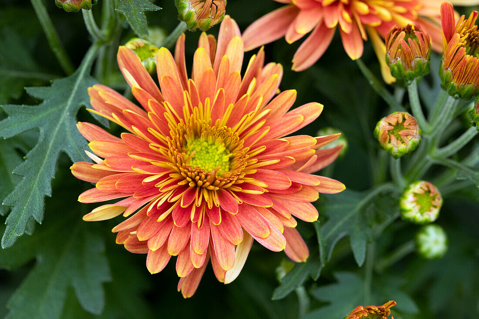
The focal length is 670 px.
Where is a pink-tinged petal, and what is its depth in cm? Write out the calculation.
Location: (225, 39)
Edge pixels: (214, 73), (231, 18)
Apparent size = √((231 - 214)² + (73 - 18)²) = 58 px
Real size ≈ 1.5 cm
Depth = focal length · real size / apparent size = 670 · 1.5 / 58 = 17.3 cm
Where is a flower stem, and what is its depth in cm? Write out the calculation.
Location: (379, 87)
Edge pixels: (355, 60), (400, 110)
Apparent size = √((400 - 355)² + (110 - 60)²) = 67 px
Real size ≈ 1.9 cm
Depth = focal length · real size / apparent size = 670 · 1.9 / 67 = 19.0 cm
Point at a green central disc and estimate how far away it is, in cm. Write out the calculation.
Location: (208, 155)
Edge pixels: (186, 147), (229, 162)
Apparent size = √((229 - 186)² + (162 - 147)²) = 46 px
Real size ≈ 1.2 cm
Depth = focal length · real size / apparent size = 670 · 1.2 / 46 = 17.5 cm
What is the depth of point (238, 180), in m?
0.171
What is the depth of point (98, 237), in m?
0.195
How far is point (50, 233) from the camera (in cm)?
19.4
